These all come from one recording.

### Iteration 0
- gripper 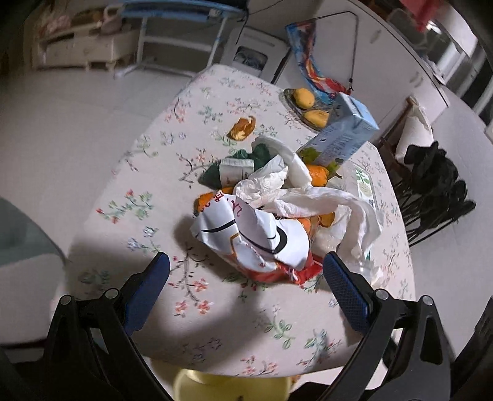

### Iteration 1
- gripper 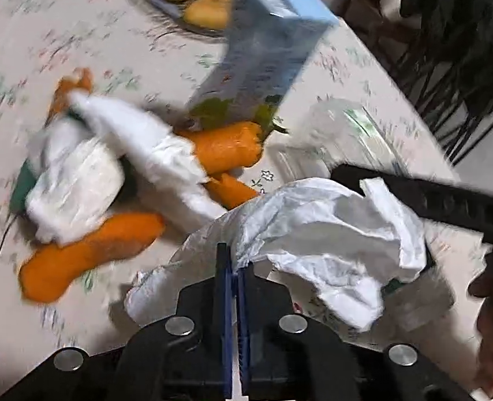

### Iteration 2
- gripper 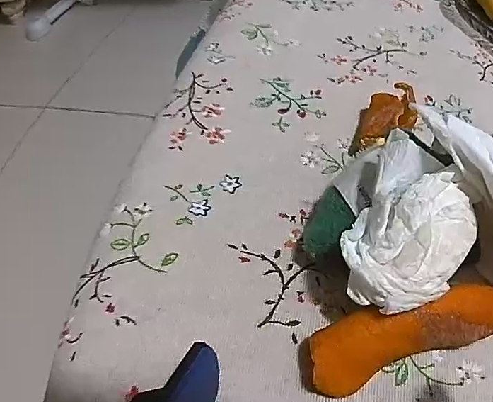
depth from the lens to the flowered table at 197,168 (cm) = 19
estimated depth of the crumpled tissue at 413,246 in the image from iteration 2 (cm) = 13
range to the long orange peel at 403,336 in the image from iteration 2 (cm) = 13
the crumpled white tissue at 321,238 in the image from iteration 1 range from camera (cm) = 12
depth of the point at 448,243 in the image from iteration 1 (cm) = 28
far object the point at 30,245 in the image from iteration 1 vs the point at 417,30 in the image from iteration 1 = point at 417,30 in the image from iteration 1
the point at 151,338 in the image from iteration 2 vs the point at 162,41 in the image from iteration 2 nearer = point at 151,338 in the image from iteration 2
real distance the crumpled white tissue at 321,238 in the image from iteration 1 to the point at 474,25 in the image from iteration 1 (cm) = 106
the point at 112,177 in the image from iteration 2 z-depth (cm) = 81
